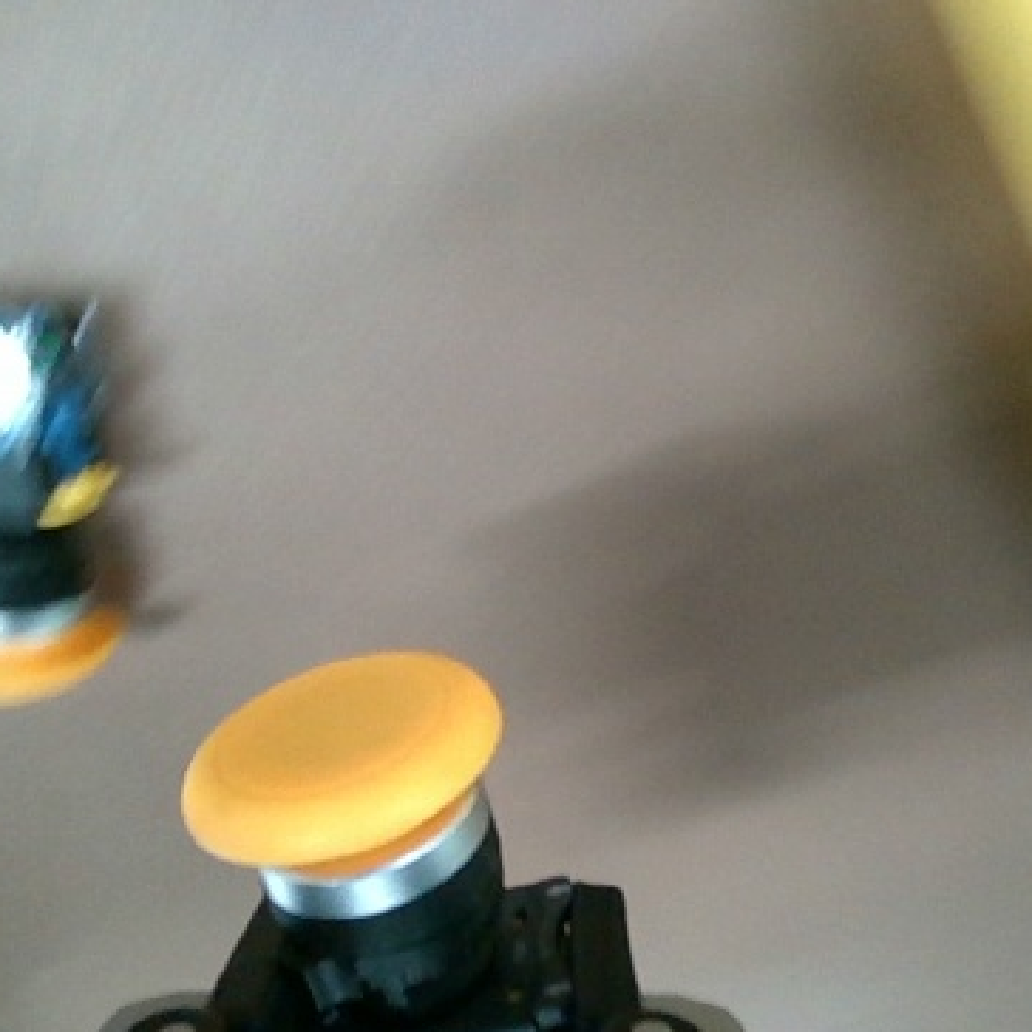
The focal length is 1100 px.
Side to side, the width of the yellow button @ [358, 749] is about 4.1 cm.
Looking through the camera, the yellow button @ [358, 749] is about 13.3 cm away.
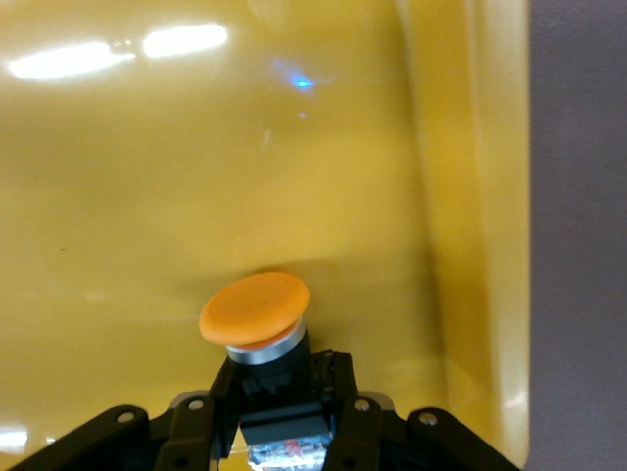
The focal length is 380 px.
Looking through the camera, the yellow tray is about 13.4 cm away.
